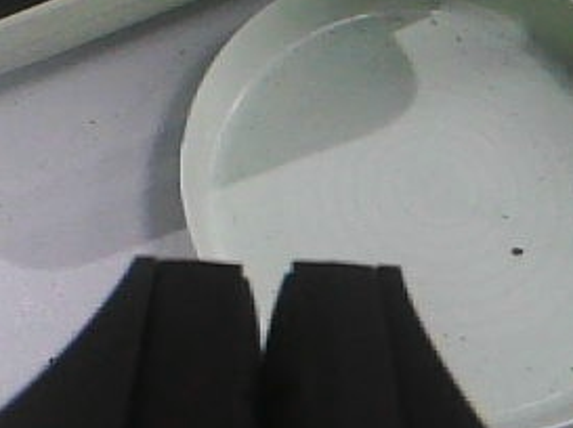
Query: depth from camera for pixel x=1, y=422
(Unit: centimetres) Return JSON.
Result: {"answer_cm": 8.4}
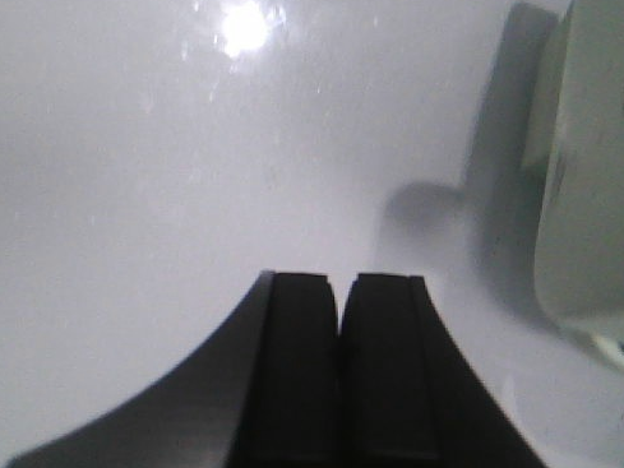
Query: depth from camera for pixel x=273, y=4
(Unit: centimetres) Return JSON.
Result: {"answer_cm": 34.4}
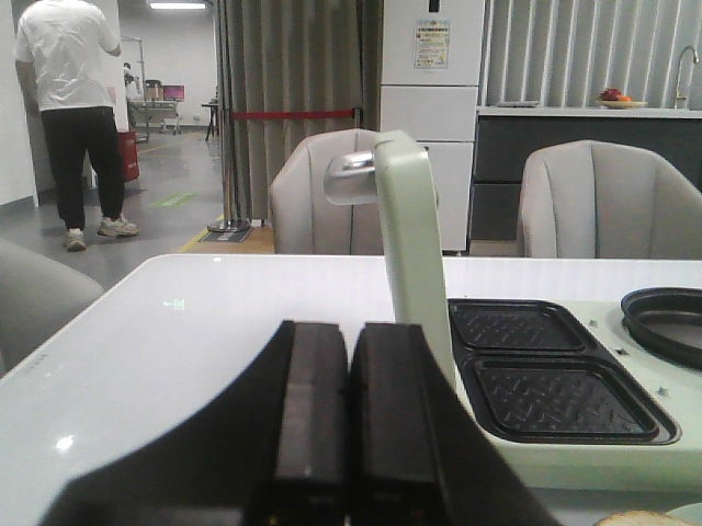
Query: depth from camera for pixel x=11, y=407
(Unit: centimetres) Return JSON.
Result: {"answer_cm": 49.0}
